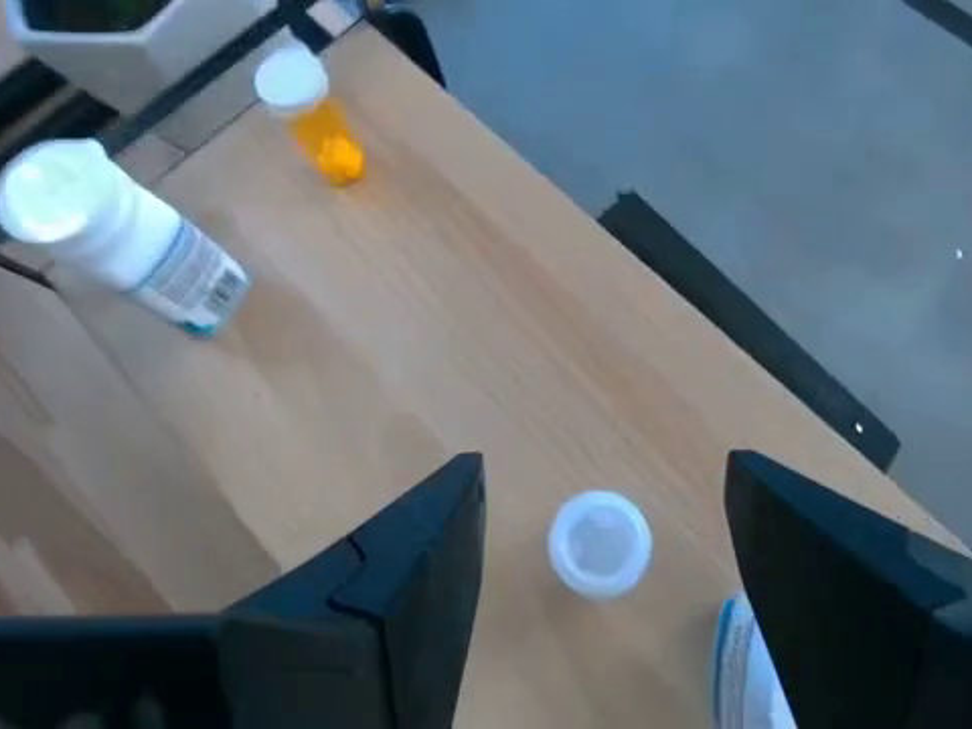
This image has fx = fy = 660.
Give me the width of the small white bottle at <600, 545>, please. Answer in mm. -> 31mm, roughly.
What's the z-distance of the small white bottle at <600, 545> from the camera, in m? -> The small white bottle at <600, 545> sits about 0.196m away.
